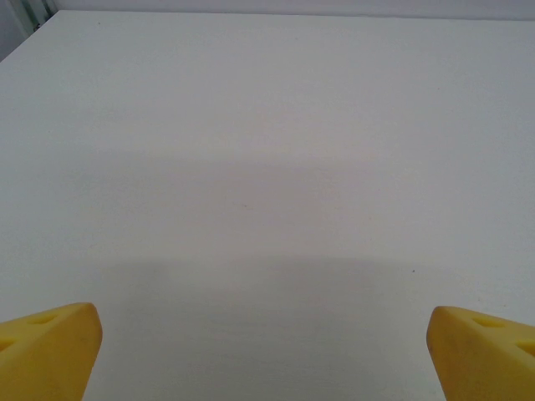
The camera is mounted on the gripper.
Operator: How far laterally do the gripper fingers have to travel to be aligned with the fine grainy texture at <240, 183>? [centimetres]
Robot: 1.9 cm to the left or so.
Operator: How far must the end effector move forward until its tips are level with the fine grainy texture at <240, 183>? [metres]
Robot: Something like 0.119 m.
